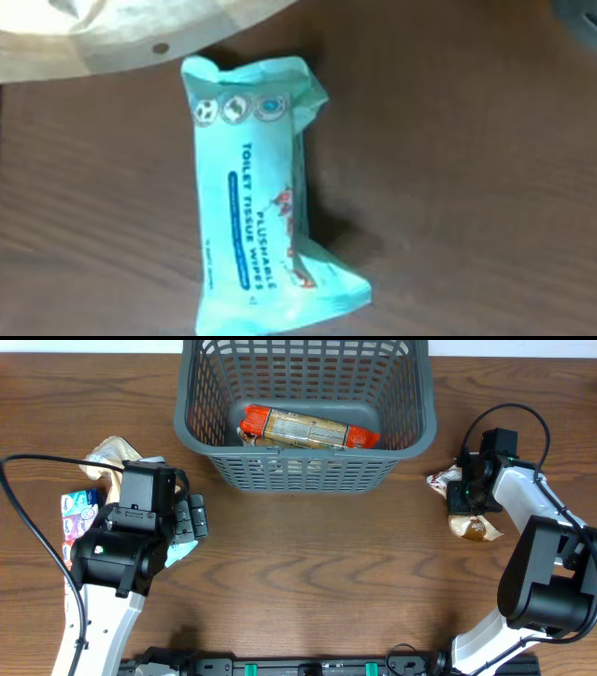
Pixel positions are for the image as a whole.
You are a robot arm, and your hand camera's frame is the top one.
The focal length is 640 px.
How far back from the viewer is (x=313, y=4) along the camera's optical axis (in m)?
0.316

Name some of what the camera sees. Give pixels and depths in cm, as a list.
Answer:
- toilet wipes packet (260, 201): 26.1 cm

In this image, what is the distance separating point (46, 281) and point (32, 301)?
1.2 cm

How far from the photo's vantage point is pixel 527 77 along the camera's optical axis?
0.308 meters

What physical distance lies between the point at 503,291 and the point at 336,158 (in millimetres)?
99

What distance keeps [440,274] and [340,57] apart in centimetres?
11.4

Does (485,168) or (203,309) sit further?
(485,168)

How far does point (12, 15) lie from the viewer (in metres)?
0.273

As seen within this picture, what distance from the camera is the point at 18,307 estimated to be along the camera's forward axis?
31.4 centimetres

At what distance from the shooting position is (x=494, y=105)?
30.8 cm

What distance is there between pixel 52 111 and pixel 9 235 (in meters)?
0.065

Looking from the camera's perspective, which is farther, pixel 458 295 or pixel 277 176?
pixel 458 295

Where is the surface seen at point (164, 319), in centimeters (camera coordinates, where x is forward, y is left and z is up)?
(31.0, 6.5, -7.2)

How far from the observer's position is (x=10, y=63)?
0.839 ft

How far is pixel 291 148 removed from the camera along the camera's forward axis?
26.5 centimetres

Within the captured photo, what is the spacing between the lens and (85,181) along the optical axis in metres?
0.316

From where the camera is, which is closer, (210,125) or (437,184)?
(210,125)

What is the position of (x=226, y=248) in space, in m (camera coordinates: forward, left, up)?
(0.270, 0.030, -0.033)
